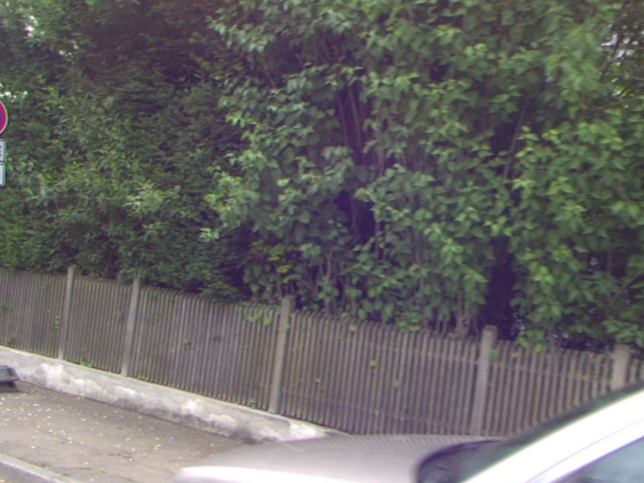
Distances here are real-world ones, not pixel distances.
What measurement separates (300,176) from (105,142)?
238 cm

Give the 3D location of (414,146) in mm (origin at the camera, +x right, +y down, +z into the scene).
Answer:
(694, -673, 5794)

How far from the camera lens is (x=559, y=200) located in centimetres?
508

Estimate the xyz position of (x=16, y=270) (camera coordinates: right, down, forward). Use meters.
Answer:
(-3.39, 0.33, 8.95)

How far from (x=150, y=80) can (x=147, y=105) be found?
35 centimetres

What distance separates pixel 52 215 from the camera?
334 inches

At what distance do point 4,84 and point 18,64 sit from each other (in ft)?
0.86

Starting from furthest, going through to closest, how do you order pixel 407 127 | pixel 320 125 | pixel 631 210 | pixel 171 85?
pixel 171 85
pixel 320 125
pixel 407 127
pixel 631 210

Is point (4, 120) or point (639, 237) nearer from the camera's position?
point (639, 237)

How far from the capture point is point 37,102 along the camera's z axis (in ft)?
28.1

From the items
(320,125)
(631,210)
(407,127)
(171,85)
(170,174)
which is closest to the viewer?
(631,210)

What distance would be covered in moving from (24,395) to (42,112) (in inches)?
118

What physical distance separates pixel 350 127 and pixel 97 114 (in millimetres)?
2687

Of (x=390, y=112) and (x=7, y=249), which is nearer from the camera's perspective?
(x=390, y=112)

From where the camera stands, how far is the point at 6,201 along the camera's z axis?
874 centimetres

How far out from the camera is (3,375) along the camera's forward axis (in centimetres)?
801

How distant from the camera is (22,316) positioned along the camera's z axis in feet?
29.1

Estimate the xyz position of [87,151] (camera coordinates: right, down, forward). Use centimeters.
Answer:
(-235, -86, 814)

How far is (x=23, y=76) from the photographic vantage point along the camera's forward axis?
28.3 ft

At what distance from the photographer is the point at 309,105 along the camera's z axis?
6.74 m

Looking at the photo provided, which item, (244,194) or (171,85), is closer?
(244,194)

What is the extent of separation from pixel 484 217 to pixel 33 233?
5.23 m

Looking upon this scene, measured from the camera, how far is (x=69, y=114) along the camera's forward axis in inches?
318
